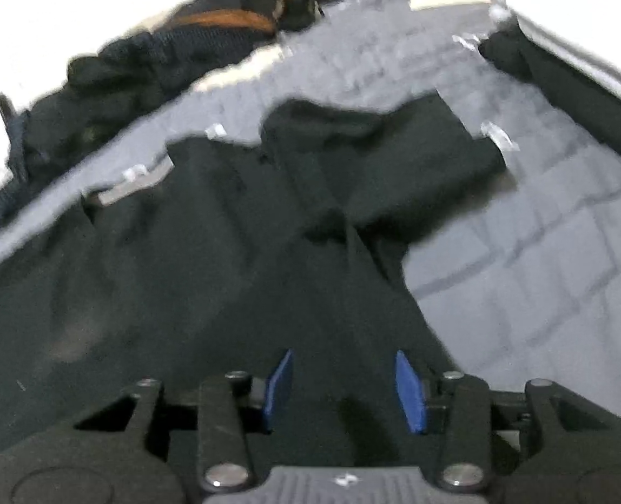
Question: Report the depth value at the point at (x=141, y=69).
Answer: 77.7 centimetres.

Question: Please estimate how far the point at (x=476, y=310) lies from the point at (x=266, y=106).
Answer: 43.8 centimetres.

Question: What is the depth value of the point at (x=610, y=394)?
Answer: 13.9 centimetres.

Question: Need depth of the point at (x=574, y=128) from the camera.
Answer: 28.2 centimetres.

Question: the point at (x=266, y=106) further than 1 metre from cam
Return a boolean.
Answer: False

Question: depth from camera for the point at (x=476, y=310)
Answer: 20.1 centimetres.

